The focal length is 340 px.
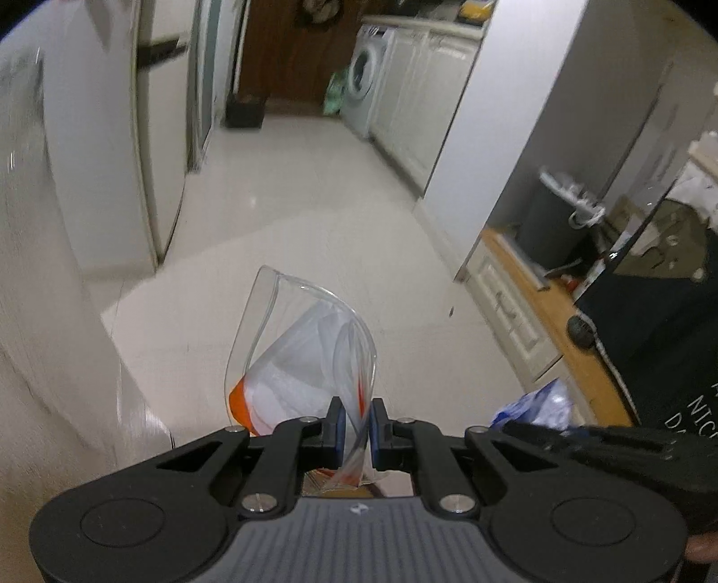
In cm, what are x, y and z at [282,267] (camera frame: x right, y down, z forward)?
(-24.9, -19.6, 108.2)

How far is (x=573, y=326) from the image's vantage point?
785 millimetres

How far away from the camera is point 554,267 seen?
95.8 centimetres

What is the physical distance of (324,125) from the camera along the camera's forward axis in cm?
216.2

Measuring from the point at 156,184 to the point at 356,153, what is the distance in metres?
1.397

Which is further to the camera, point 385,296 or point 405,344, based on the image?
point 385,296

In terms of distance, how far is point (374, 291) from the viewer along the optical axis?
3.645 ft

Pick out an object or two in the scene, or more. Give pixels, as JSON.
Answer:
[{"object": "clear plastic wrapper", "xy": [305, 350]}, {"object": "bag", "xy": [539, 406]}]

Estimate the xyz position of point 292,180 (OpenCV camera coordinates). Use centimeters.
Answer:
(-31.8, -71.1, 148.9)

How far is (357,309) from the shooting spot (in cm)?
104.0

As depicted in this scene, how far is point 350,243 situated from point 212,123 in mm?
1480

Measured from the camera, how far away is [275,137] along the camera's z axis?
1.828 meters

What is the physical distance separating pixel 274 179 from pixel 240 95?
0.956 m

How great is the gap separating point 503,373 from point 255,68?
2.719 m

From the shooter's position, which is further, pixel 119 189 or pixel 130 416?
pixel 119 189

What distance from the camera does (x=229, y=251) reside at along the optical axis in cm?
107.6

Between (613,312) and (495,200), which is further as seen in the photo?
(495,200)

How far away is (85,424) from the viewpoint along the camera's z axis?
9.61 inches
